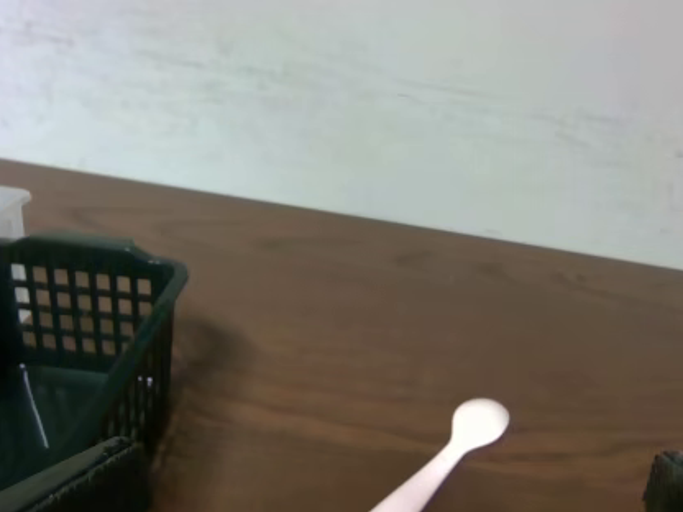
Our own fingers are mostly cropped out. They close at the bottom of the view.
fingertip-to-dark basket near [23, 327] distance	32.3 cm.
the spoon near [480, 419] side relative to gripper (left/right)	Right.
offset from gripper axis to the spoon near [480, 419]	5.7 cm to the right, 15.4 cm down.
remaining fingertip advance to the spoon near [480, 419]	21.9 cm.
